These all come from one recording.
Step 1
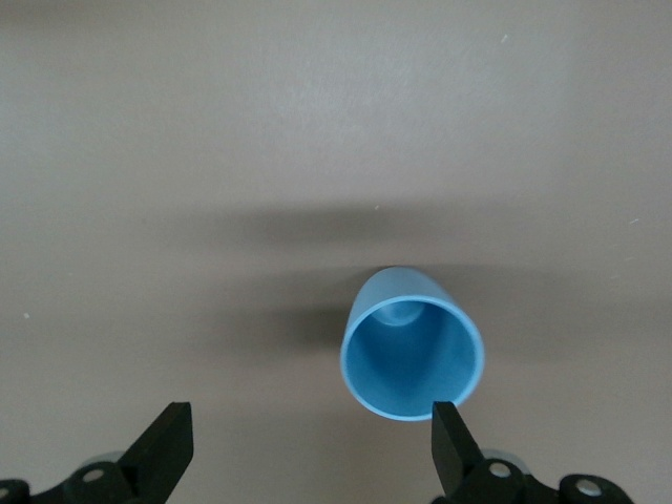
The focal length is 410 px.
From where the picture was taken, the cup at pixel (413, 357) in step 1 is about 30.7 cm away.
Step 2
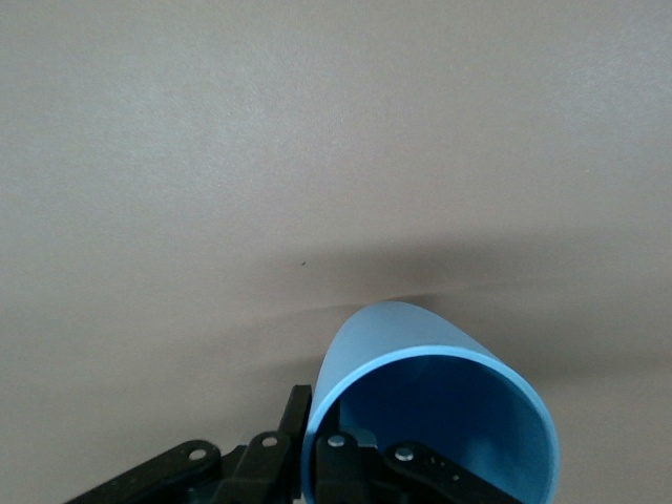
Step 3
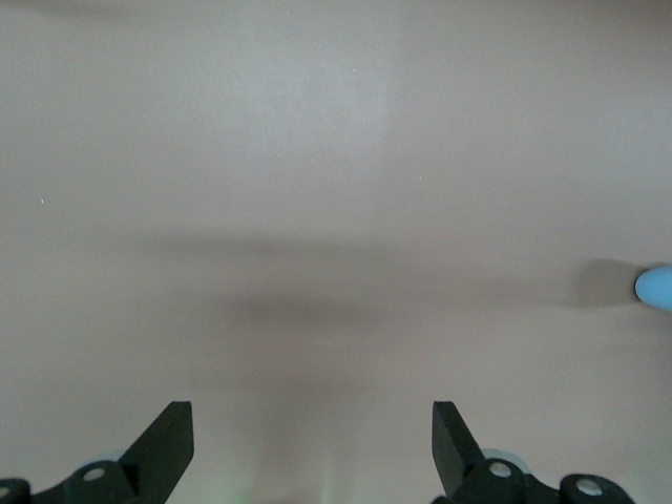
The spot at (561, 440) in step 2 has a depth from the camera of 25.3 cm.
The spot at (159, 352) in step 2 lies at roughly 23.7 cm from the camera.
